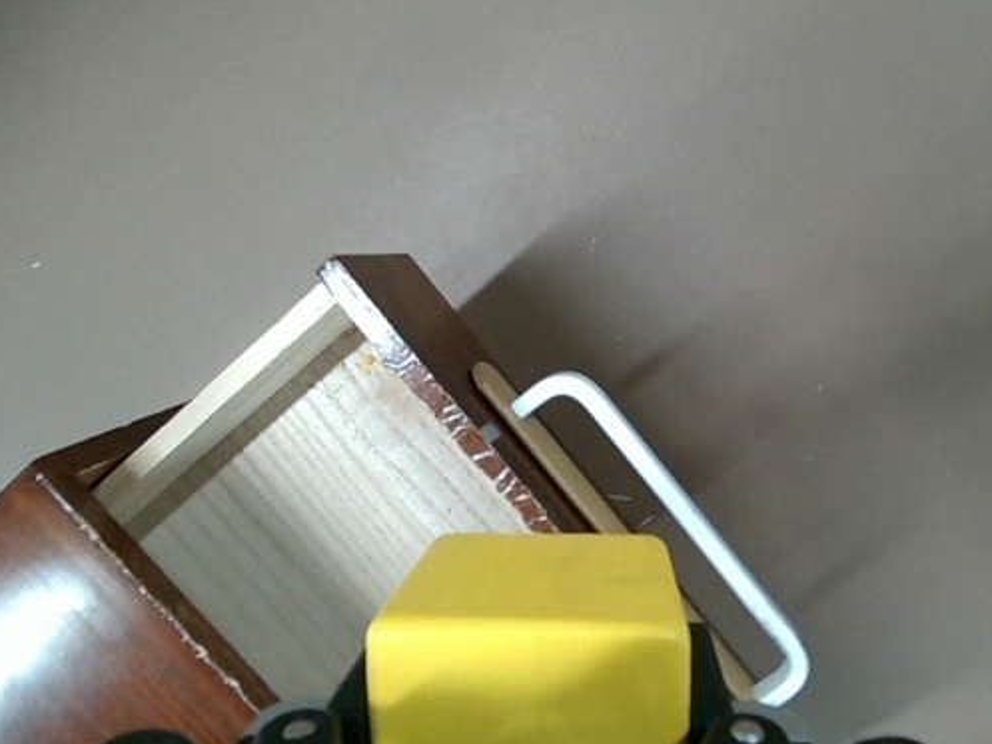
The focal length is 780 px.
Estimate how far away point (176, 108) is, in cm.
45.5
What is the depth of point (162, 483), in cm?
35.2
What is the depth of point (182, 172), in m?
0.463
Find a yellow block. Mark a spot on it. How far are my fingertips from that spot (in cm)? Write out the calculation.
Where the fingertips would meet: pixel (548, 665), depth ≈ 16.4 cm
Yellow block: pixel (529, 655), depth ≈ 11.8 cm
Forward = object depth − fingertip depth = 11.8 − 16.4 = -4.6 cm
Right of the fingertips ≈ 0.0 cm
Down from the fingertips ≈ -1.8 cm
Total distance = √(forward² + right² + down²) = √((-4.6)² + 0.0² + (-1.8)²) = 4.9 cm
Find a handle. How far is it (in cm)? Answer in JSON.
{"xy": [619, 431], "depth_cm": 30.4}
